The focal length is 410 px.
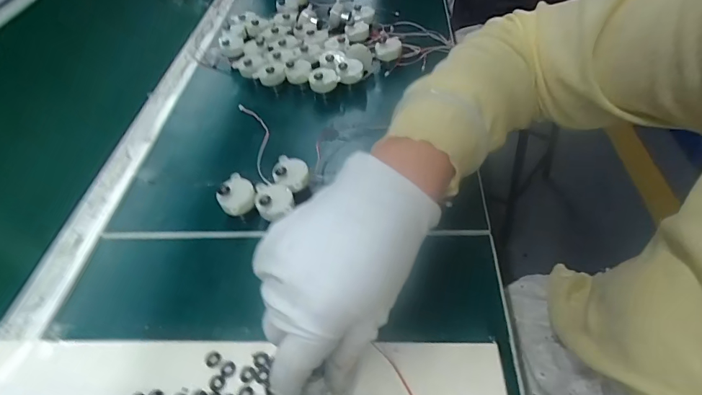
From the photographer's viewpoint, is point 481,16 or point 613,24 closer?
point 613,24

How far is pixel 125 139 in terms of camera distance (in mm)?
468

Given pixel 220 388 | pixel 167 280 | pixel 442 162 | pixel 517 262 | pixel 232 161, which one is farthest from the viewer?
pixel 517 262

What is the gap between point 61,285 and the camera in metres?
0.344

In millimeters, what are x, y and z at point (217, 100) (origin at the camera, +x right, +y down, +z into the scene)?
(-166, -120, 509)

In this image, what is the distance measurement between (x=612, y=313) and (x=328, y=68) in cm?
36.3

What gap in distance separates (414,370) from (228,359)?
0.130 metres

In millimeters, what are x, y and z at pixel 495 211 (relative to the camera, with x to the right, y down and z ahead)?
(398, 39, 1130)

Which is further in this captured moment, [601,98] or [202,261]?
[202,261]

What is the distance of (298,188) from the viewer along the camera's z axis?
0.362 metres

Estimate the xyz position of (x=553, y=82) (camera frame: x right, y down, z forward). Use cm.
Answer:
(14.2, -8.1, 28.8)

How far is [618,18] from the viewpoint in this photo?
0.250 metres

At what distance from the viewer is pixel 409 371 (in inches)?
10.73

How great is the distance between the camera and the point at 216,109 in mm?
495

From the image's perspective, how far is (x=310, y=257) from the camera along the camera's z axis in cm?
21.6

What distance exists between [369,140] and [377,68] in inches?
4.92

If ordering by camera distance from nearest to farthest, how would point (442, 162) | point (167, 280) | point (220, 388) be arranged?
point (442, 162) < point (220, 388) < point (167, 280)

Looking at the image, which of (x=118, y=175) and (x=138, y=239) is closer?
(x=138, y=239)

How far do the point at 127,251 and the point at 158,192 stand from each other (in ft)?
0.224

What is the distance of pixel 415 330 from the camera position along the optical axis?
0.960 feet

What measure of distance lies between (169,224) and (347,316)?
0.240 meters

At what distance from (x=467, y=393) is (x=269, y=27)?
0.492 metres

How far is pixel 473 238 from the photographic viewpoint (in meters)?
0.338
